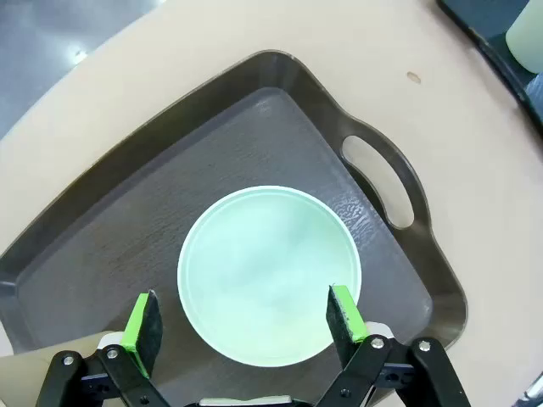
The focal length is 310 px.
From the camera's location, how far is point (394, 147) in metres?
0.21

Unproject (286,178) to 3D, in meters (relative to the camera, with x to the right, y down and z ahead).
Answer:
(0.017, -0.025, 0.243)

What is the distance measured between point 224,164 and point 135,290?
0.429 ft

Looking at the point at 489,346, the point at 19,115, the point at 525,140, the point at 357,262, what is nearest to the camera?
the point at 357,262

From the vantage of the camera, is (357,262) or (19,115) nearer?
(357,262)

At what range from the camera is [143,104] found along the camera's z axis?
0.872 ft

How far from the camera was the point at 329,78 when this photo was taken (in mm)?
258

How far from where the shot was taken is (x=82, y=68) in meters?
0.28

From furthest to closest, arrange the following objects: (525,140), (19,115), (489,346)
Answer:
1. (19,115)
2. (525,140)
3. (489,346)

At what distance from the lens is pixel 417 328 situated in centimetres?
22.3

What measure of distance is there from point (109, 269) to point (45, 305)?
0.09 m

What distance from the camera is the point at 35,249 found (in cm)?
24.6

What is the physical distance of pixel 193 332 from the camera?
233 millimetres

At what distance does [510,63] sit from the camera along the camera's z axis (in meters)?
0.25

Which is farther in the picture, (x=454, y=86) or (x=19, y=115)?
(x=19, y=115)

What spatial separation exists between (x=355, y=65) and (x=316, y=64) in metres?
0.04

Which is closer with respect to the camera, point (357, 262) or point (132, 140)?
point (357, 262)

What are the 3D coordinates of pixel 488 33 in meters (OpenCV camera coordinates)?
(0.267, -0.212, 0.253)

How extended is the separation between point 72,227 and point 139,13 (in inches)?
9.73

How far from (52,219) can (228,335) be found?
0.20 metres

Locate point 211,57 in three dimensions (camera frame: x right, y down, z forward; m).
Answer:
(-0.051, -0.147, 0.268)

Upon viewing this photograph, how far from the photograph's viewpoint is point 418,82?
253 millimetres

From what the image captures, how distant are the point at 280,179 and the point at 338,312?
0.14 m
